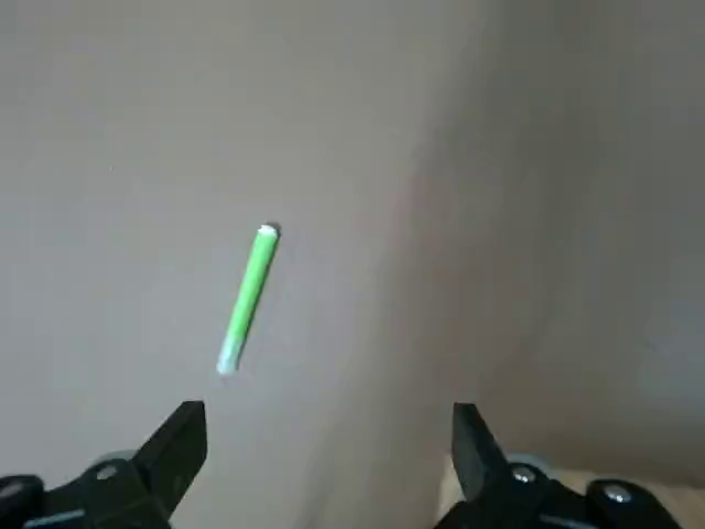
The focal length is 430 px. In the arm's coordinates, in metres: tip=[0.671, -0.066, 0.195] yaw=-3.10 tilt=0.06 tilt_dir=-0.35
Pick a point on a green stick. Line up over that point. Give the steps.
Green stick: at (248, 297)
Spot straight below the gripper: (361, 311)
Offset right in the picture: about -0.090 m
Offset up in the picture: about 0.012 m
Picture right, in the arm's axes = (cos(yaw), sin(yaw)) = (cos(-3.10), sin(-3.10)) = (-0.999, -0.042)
Picture up, in the arm's axes = (-sin(yaw), cos(yaw)) = (0.042, -0.999)
Move = offset right * picture right + offset up * picture up = -0.090 * (-0.999, -0.042) + 0.012 * (0.042, -0.999) = (0.090, -0.008) m
New position = tip + move = (0.671, -0.066) + (0.090, -0.008) = (0.761, -0.074) m
Distance to move = sqrt(0.090^2 + (-0.008)^2) = 0.090 m
Lined up before moving (within 0.02 m)? 0.090 >= 0.02, so no
